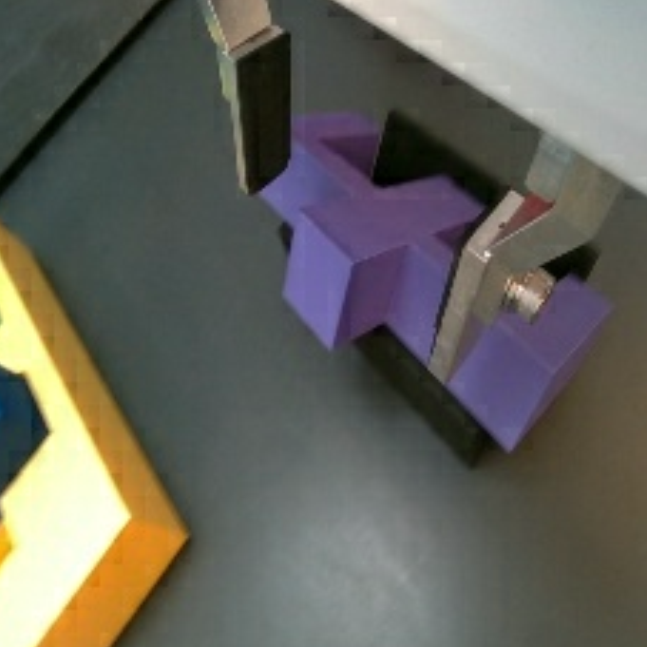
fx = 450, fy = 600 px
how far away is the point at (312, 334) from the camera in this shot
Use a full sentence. The distance between the lens and the point at (312, 334) is 25.8 cm.
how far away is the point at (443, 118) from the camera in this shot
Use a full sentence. The distance between the lens and the point at (443, 118) is 28.7 cm.
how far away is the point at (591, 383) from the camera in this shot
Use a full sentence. The distance between the lens and the point at (591, 383) is 21.2 cm.
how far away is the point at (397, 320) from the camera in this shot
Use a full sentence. The distance between the lens and the point at (397, 320) is 18.9 cm.
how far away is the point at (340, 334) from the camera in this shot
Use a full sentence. The distance between the lens and the point at (340, 334) is 17.1 cm.
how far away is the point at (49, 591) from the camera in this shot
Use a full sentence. The distance between the lens and the point at (49, 591) is 18.6 cm.
